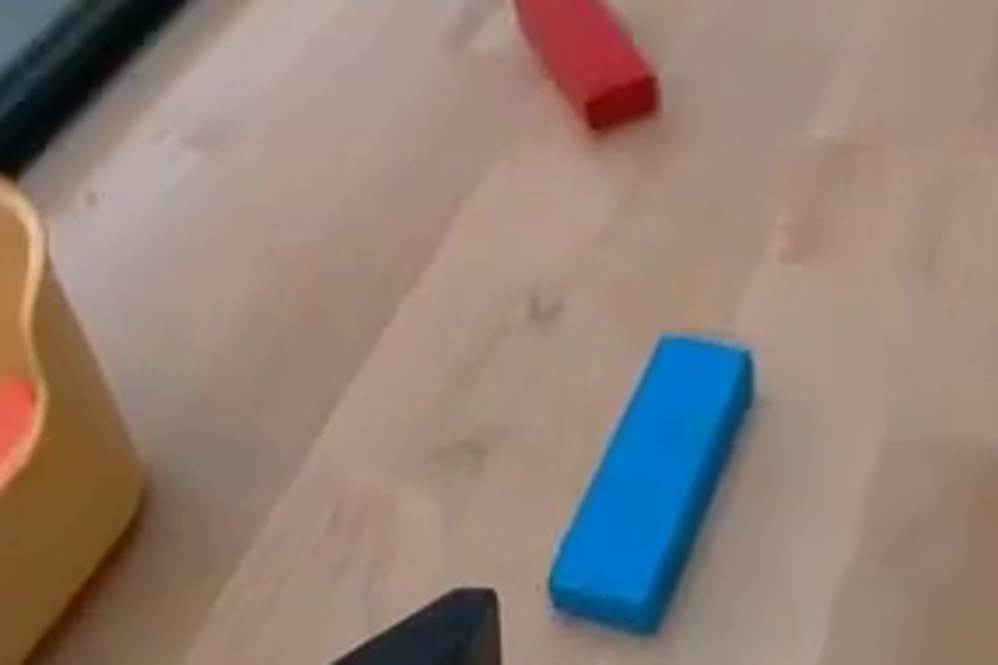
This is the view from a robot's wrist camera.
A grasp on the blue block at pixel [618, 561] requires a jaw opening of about 2.6 cm.
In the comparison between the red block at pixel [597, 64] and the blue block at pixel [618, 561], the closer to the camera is the blue block.
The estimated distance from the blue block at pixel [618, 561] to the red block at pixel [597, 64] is 18.5 cm.
